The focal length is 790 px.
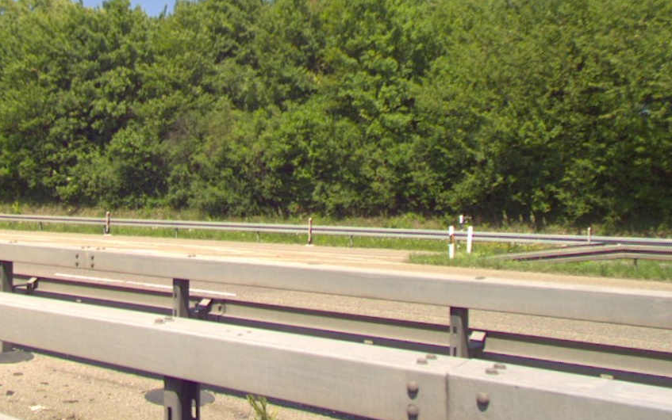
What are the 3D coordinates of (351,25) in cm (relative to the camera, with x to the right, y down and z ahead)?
(67, -846, 3806)

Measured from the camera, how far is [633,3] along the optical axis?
31.0 meters

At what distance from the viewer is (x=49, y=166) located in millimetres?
43520

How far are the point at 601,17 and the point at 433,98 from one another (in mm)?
6573

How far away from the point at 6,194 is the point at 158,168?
37.4 ft

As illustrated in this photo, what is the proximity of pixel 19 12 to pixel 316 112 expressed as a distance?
35503mm

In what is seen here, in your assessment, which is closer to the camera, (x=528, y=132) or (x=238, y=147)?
(x=528, y=132)

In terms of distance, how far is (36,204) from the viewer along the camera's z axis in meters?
43.5

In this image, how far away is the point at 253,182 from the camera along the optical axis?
3774 centimetres

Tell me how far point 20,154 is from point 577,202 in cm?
2813

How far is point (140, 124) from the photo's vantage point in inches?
1663

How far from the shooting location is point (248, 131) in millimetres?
39477

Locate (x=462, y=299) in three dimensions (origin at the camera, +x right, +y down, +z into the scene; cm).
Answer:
(193, 138, 1357)

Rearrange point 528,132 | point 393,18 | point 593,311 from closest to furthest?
point 593,311 → point 528,132 → point 393,18

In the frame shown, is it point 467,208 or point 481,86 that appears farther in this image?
point 481,86

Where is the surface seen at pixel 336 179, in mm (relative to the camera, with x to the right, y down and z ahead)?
(-71, -1355, 37085)

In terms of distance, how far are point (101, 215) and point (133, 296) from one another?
3077 centimetres

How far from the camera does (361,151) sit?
3538 centimetres

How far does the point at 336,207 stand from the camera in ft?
121

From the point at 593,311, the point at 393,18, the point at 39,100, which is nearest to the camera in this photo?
the point at 593,311

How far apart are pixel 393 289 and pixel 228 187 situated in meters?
24.3

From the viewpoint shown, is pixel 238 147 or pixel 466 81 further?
pixel 238 147

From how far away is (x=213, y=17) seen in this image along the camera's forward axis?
146ft
